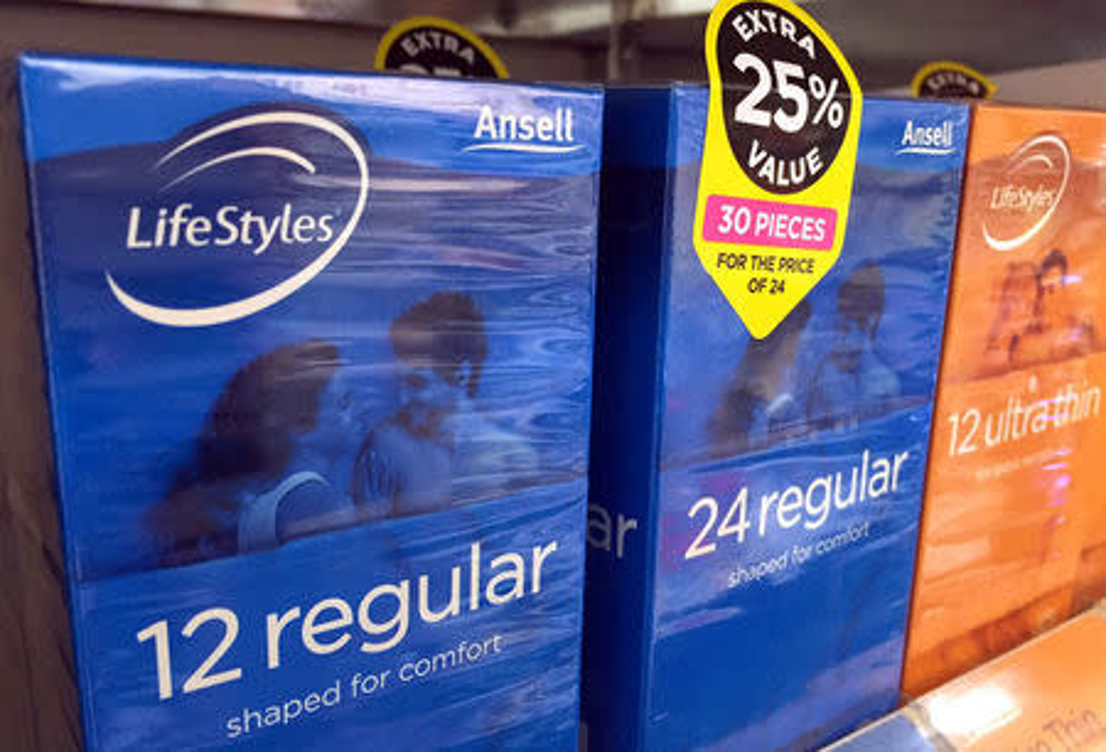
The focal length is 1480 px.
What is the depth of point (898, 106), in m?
0.260
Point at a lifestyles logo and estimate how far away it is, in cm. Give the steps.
Pixel: (244, 215)
Opposite edges: (116, 298), (357, 141)
Size in pixels = sqrt((357 - 116)^2 + (298 - 141)^2) = 288 px
Actual size ≈ 3.7 cm
Distance from the camera = focal length * actual size / size in pixels = 1480 * 3.7 / 288 = 19.0 cm
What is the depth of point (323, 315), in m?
0.199
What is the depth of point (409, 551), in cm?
21.4
